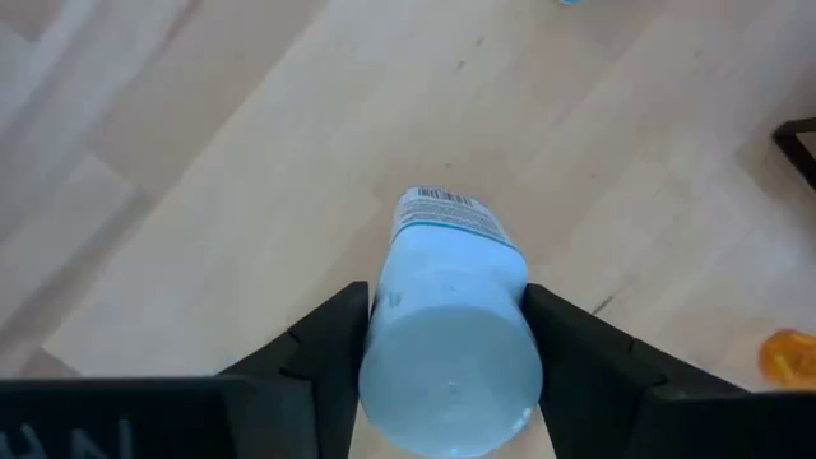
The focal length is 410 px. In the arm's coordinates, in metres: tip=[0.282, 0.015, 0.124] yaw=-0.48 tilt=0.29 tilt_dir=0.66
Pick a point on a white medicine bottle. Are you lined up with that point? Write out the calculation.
White medicine bottle: pixel (449, 320)
Going straight down, the gripper lands at: (449, 305)
Gap right in the image ~ -0.005 m
Gap up in the image ~ 0.003 m
Image right, in the arm's axes = (cos(yaw), sin(yaw)) = (cos(-0.48), sin(-0.48)) = (0.887, -0.462)
Image up, in the arm's axes = (-sin(yaw), cos(yaw)) = (0.462, 0.887)
Move = gap right * image right + gap up * image up = -0.005 * (0.887, -0.462) + 0.003 * (0.462, 0.887) = (-0.003, 0.005) m
New position = tip + move = (0.282, 0.015) + (-0.003, 0.005) = (0.279, 0.020) m
Length of the move = sqrt((-0.003)**2 + 0.005**2) = 0.006 m
Lined up (within 0.02 m)? 0.006 < 0.02, so yes
